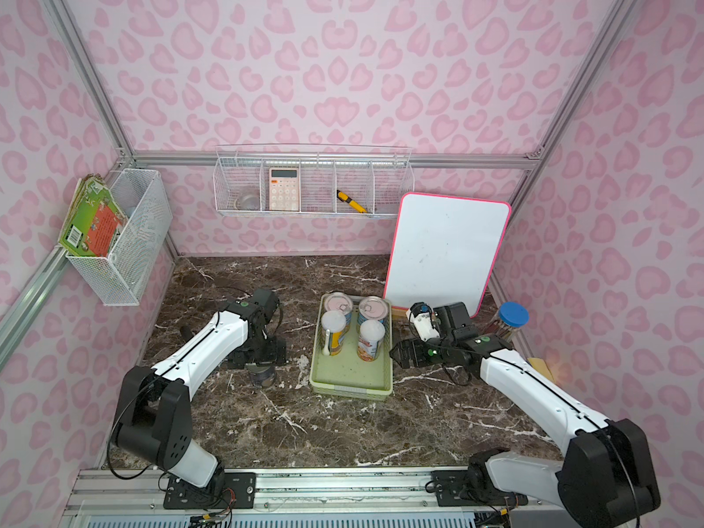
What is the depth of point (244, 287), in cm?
114.1
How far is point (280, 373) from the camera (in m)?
0.933
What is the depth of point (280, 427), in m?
0.841
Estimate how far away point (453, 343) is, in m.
0.689
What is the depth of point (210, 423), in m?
0.849
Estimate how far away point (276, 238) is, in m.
1.221
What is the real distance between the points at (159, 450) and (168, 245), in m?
0.916
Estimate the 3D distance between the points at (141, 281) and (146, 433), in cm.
51.2
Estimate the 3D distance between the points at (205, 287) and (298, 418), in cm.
55.5
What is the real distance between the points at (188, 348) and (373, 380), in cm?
56.5
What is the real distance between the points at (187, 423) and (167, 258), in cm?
91.1
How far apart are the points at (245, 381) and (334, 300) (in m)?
0.338
